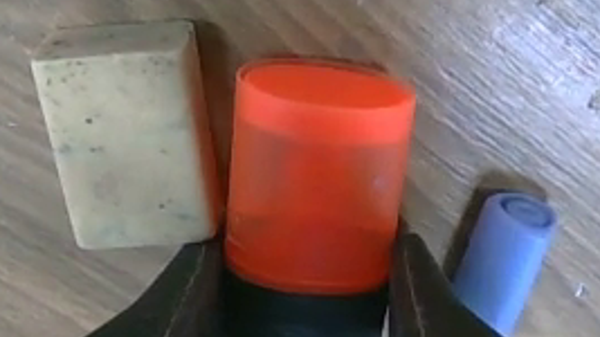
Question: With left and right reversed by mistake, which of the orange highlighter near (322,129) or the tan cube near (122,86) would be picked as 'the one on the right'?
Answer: The tan cube

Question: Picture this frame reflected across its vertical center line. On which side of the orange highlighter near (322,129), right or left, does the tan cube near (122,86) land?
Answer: Right

